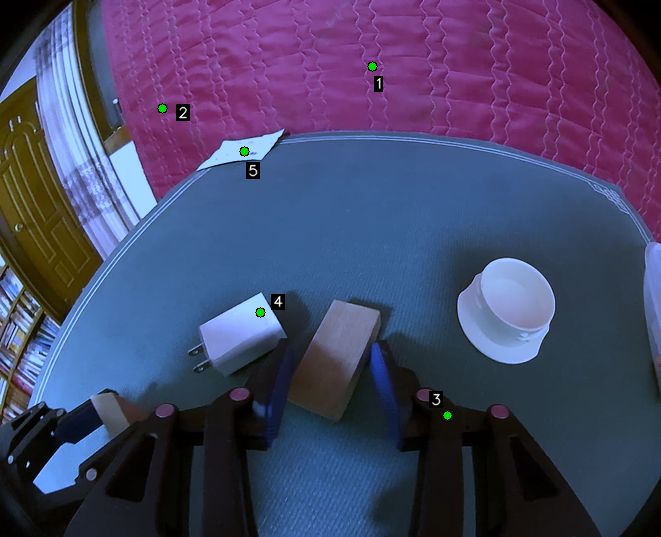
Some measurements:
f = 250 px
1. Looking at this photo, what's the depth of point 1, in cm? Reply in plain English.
28.3cm.
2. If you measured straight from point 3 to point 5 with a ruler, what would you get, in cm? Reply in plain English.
approx 43.8cm
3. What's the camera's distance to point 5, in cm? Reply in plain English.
Roughly 37.0cm.
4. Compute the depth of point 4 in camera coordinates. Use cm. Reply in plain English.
Looks like 13.2cm.
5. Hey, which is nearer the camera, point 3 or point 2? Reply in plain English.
The nearer one is point 3.
